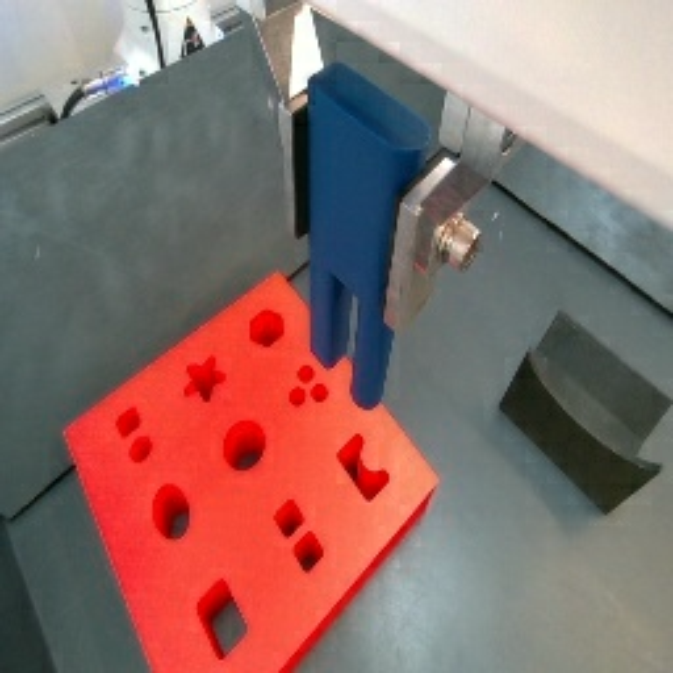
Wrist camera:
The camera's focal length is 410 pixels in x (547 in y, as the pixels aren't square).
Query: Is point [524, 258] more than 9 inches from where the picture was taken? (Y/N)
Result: Y.
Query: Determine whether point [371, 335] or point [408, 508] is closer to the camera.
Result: That's point [371, 335].
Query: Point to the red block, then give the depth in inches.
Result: [198, 561], 12.1 inches
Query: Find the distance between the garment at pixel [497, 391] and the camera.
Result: This photo doesn't show any garment.
